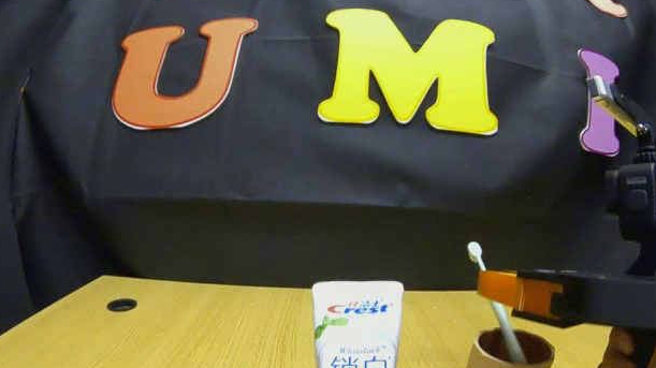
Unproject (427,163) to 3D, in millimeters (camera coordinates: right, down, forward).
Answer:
(182, -47, 617)

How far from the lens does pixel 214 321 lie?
0.455 m

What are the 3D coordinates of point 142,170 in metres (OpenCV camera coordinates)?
(-0.351, -0.048, 0.589)

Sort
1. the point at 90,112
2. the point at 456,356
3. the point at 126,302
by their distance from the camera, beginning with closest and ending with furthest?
1. the point at 456,356
2. the point at 126,302
3. the point at 90,112

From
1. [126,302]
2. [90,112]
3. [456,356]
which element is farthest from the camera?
[90,112]

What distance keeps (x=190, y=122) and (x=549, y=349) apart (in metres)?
0.652

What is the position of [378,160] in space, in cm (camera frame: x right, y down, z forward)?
(9.0, -5.0, 61.7)

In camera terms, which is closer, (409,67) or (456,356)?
(456,356)

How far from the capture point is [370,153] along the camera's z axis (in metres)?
0.618

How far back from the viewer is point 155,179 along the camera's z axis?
0.590 m

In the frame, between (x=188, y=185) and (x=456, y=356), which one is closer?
(x=456, y=356)

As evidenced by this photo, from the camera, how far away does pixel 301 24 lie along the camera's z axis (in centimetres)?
62.3

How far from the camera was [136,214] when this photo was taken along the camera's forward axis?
590 millimetres

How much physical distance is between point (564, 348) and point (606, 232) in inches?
17.75

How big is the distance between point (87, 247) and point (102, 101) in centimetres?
34.5

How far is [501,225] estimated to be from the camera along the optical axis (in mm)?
619

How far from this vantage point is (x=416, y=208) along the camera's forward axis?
0.614 metres

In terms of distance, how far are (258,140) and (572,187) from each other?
25.86 inches

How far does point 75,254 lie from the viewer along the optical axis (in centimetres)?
58.1

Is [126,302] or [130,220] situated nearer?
[126,302]

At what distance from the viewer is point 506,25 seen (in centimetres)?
62.8

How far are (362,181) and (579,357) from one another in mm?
484

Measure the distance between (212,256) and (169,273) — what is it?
103mm
